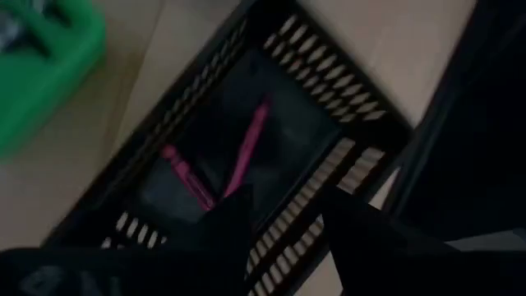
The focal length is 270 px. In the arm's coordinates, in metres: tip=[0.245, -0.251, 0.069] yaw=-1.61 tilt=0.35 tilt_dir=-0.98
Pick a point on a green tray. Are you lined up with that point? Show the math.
Green tray: at (41, 68)
Spot straight below the gripper: (249, 164)
Gap right in the image ~ -0.113 m
Gap up in the image ~ 0.059 m
Image right, in the arm's axes = (cos(yaw), sin(yaw)) = (cos(-1.61), sin(-1.61)) = (-0.039, -0.999)
Image up, in the arm's axes = (-sin(yaw), cos(yaw)) = (0.999, -0.039)
Move = gap right * image right + gap up * image up = -0.113 * (-0.039, -0.999) + 0.059 * (0.999, -0.039) = (0.063, 0.111) m
Goal = tip + move = (0.245, -0.251) + (0.063, 0.111) = (0.308, -0.140) m
Length of the move = sqrt(0.063**2 + 0.111**2) = 0.128 m
Lined up (within 0.02 m)? 0.128 >= 0.02, so no
